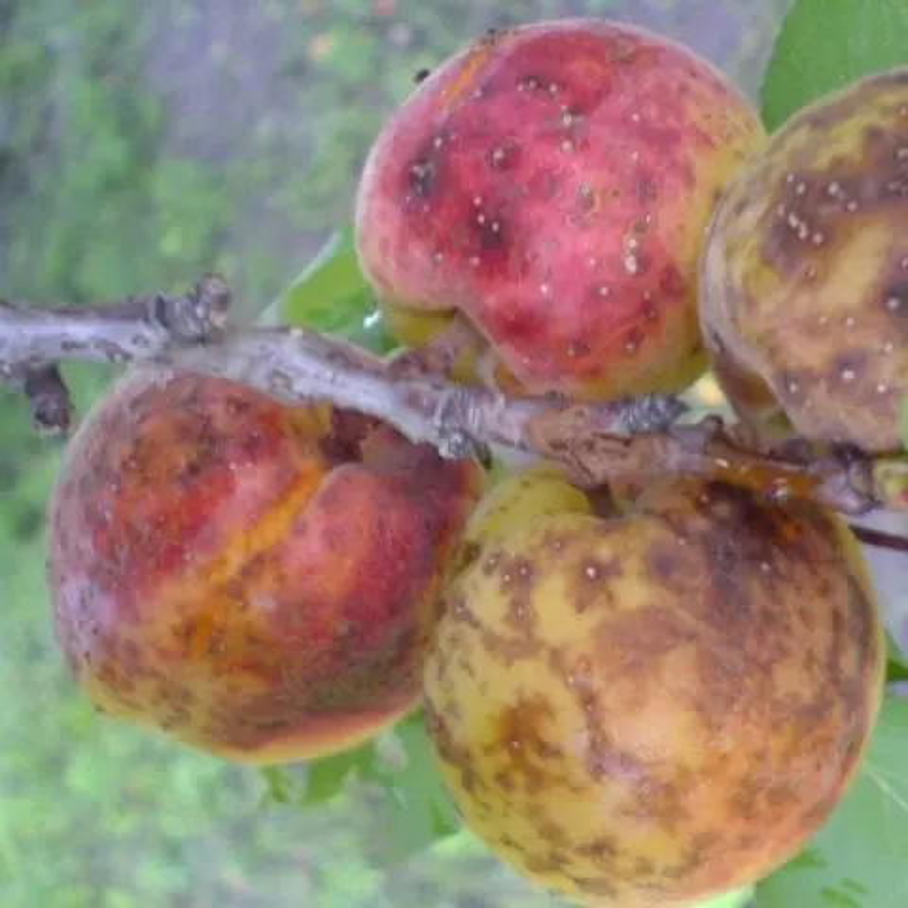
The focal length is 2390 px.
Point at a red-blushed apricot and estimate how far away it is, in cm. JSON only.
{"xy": [248, 566], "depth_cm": 25.0}
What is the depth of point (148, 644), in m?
0.25
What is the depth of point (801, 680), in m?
0.23
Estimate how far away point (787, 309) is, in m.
0.22
